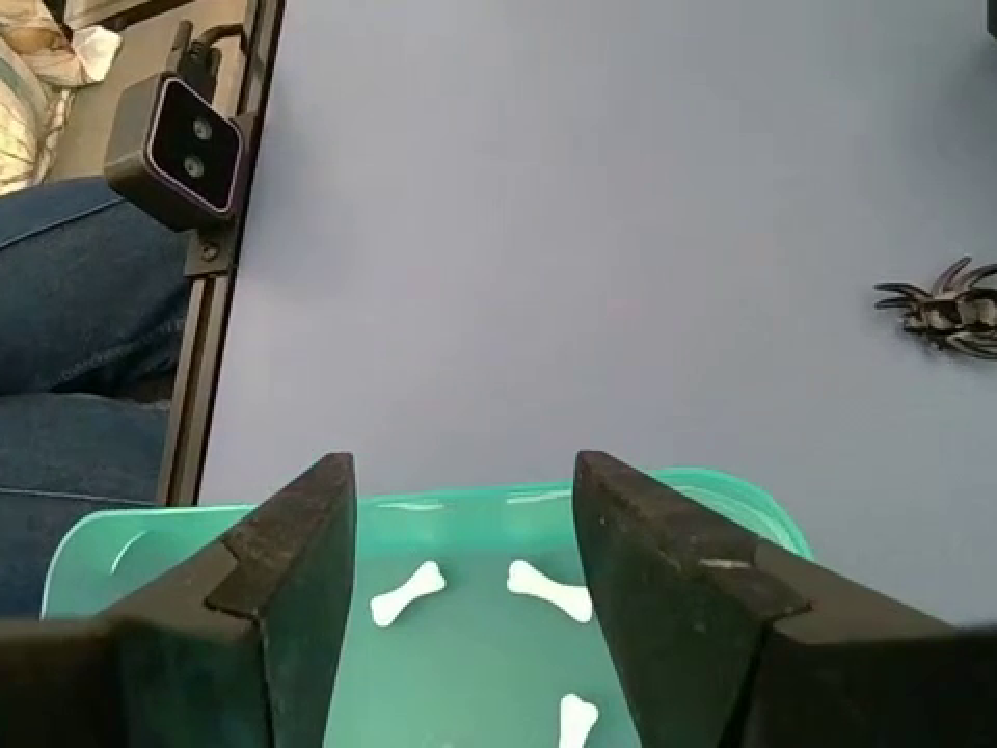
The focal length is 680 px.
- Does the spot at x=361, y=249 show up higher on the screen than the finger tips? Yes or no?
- Yes.
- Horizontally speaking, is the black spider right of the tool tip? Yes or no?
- Yes.
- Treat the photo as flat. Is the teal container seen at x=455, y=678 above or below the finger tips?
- Below.
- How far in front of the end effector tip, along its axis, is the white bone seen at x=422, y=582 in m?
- 0.078 m.
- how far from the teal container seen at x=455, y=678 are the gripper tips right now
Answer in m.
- 0.113 m.
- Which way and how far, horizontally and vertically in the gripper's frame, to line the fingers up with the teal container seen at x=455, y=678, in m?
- 0.005 m to the right; 0.097 m down.
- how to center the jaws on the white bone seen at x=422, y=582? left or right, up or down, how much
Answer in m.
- 0.005 m to the left; 0.079 m down.
